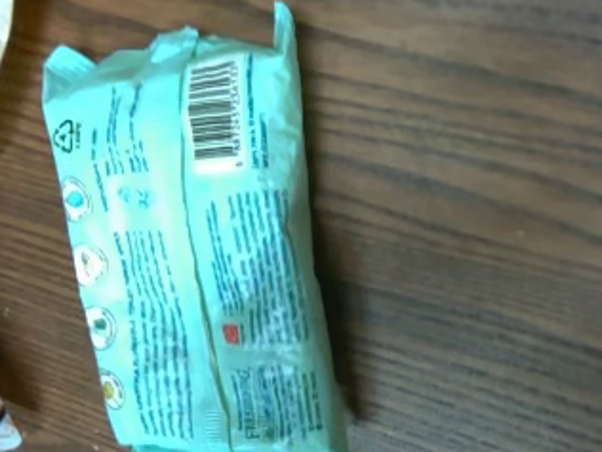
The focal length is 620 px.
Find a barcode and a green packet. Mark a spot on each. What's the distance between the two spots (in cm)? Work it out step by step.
Barcode: at (216, 77), depth ≈ 15.3 cm
Green packet: at (172, 121), depth ≈ 15.7 cm
Gap across the image ≈ 1.5 cm
Depth gap = 15.7 - 15.3 = 0.4 cm
Straight-line distance = sqrt(gap across the image^2 + depth gap^2) = sqrt(1.5^2 + 0.4^2) = 1.6 cm
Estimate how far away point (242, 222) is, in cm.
15.6
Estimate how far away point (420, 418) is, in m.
0.18
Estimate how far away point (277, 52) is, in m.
0.15
